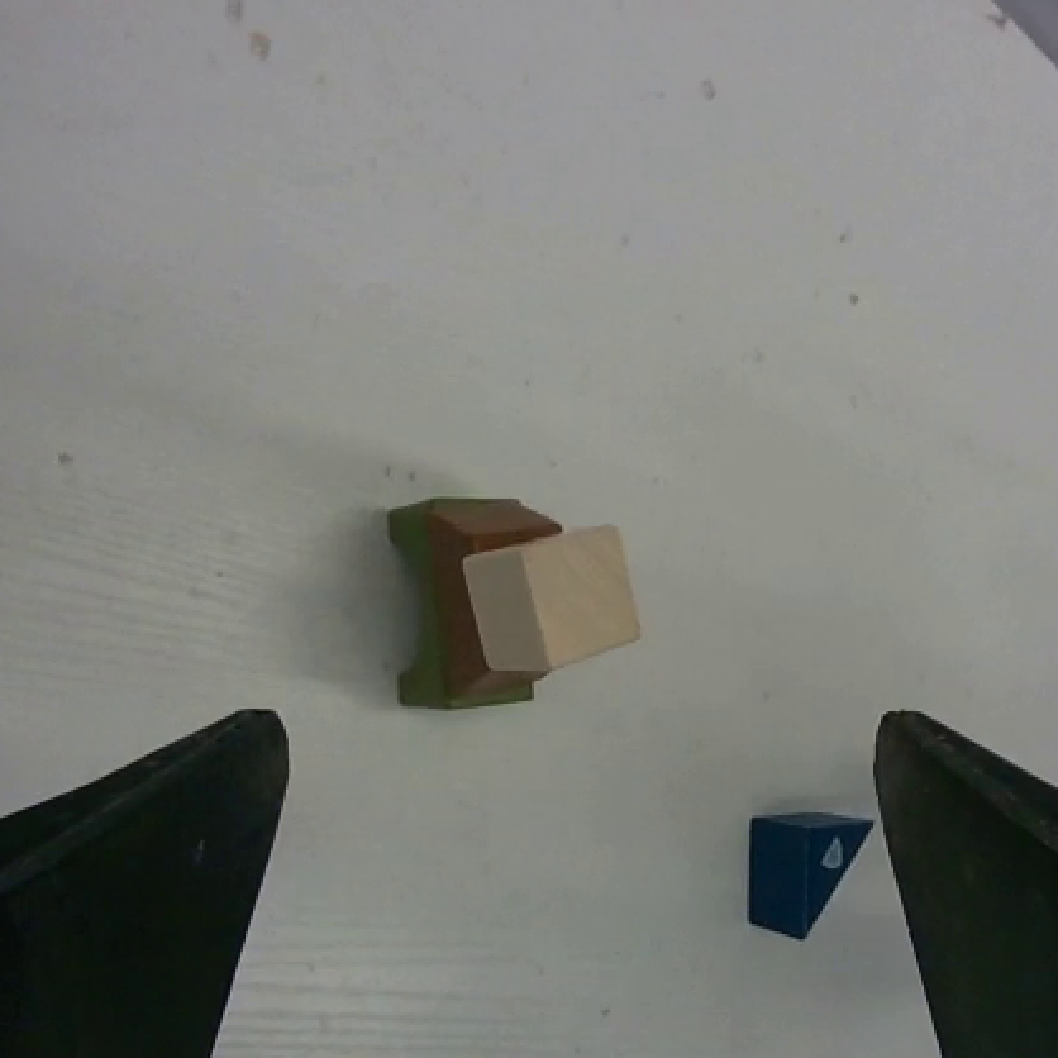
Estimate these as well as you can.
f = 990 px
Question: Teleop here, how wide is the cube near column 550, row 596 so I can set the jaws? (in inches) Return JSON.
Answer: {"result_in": 1.5}

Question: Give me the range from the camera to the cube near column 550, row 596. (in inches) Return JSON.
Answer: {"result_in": 9.3}

